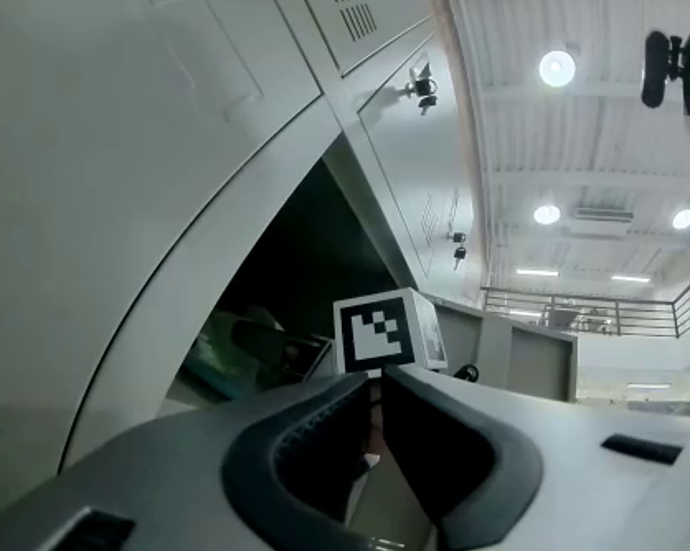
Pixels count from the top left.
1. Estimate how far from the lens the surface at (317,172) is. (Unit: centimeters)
Looks like 20 cm.
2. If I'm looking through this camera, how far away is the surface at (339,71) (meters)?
Maybe 0.15 m.
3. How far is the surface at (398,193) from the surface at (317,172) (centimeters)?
roughly 10 cm
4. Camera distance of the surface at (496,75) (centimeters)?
Roughly 252 cm from the viewpoint.
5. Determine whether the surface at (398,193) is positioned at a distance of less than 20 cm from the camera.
no
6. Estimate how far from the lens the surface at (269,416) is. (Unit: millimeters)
The surface at (269,416) sits about 71 mm away.
